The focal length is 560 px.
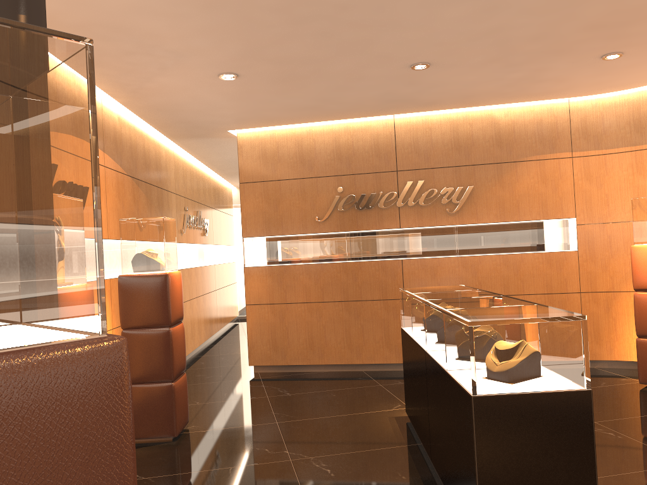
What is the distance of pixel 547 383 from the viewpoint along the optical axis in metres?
2.82

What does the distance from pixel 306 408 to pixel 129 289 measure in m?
2.17

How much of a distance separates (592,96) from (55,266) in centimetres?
724

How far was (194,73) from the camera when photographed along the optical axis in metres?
5.16

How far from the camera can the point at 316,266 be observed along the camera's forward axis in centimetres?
747

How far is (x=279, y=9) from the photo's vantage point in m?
3.90

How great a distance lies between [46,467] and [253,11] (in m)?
3.64

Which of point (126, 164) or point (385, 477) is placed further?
point (126, 164)

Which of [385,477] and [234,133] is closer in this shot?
[385,477]

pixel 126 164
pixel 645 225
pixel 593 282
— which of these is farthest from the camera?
pixel 593 282

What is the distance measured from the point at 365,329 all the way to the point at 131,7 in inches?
192

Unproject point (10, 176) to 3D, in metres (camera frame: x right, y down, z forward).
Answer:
(-0.47, -0.10, 0.84)

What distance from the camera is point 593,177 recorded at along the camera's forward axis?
6828mm

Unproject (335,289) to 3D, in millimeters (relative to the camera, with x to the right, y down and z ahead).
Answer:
(163, 623, 7417)

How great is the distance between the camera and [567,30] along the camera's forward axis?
4584 millimetres

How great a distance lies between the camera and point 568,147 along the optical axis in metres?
6.90

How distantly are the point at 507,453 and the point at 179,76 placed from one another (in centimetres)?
421

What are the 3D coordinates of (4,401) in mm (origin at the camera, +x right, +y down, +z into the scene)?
(-447, 222, 784)

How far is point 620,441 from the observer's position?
4.39m

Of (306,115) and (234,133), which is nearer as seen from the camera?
(306,115)

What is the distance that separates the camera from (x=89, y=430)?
34.1 inches

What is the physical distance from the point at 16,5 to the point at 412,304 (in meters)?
3.56

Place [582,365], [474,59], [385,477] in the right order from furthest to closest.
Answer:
[474,59]
[385,477]
[582,365]
